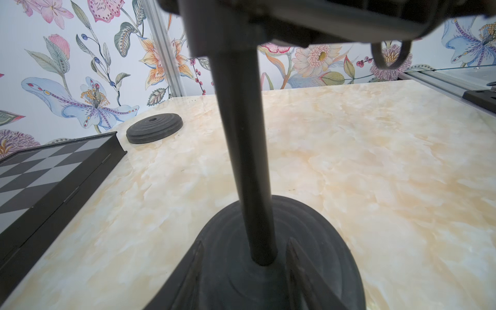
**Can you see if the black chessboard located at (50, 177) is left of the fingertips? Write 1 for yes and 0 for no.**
1

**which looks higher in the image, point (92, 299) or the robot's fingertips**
the robot's fingertips

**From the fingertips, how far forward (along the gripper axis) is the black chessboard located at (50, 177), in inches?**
3.9

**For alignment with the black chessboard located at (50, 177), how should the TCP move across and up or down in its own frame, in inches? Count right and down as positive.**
[-8.6, 1.0]

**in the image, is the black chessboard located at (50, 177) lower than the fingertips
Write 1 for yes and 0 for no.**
0

